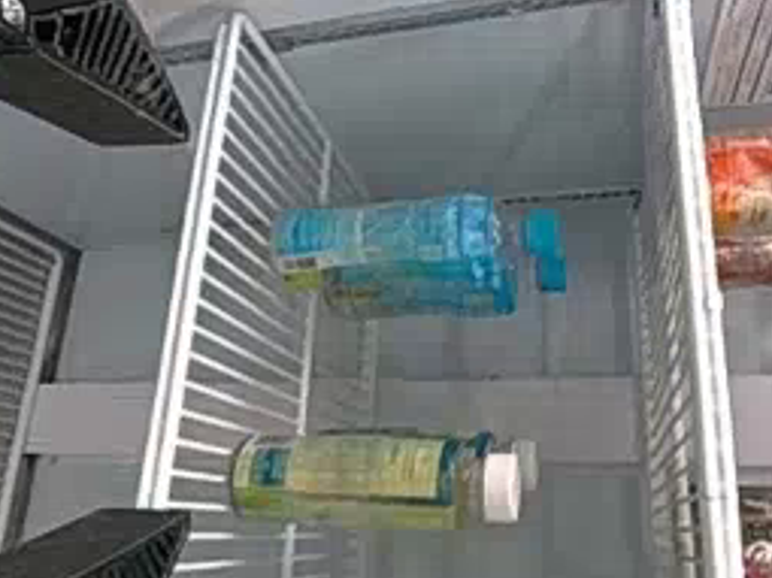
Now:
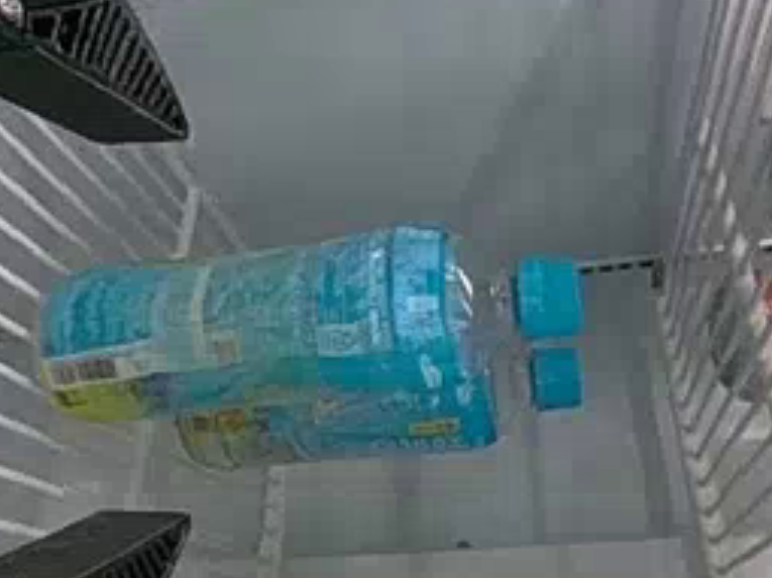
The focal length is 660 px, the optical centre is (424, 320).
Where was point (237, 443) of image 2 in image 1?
[361, 305]
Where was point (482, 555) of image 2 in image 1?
[504, 382]
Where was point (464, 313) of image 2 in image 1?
[496, 240]
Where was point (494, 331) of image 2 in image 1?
[512, 250]
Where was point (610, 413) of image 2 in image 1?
[598, 294]
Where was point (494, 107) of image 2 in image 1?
[525, 97]
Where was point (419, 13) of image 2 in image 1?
[479, 50]
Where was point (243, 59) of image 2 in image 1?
[370, 70]
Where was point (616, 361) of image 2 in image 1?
[606, 259]
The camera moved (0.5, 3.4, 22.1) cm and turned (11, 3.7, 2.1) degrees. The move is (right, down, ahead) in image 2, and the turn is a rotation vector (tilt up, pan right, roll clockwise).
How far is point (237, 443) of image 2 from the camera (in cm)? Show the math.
Match in image 1: (361, 305)
Lens distortion: small
Corrected for the turn = (361, 305) rotated by (-11, -3.7, -2.1) degrees = (318, 436)
Parallax in x = 318 - 237 = 81 px
Pixels from centre = 318 - 424 = -106 px
Depth = (focal length * move right - pixels from centre * move ahead) / parallax = (660 * 0.5 - (-106) * 22.1) / 81 = (330 - (-2342.6)) / 81 = 2672.6 / 81 = 33.0 cm
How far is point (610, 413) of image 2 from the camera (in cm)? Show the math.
Match in image 1: (598, 294)
Lens distortion: small
Corrected for the turn = (598, 294) rotated by (-11, -3.7, -2.1) degrees = (556, 415)
Parallax in x = 556 - 610 = -54 px
Pixels from centre = 556 - 424 = 132 px
Depth = (focal length * move right - pixels from centre * move ahead) / parallax = (660 * 0.5 - 132 * 22.1) / (-54) = (330 - 2917.2) / (-54) = -2587.2 / (-54) = 47.9 cm
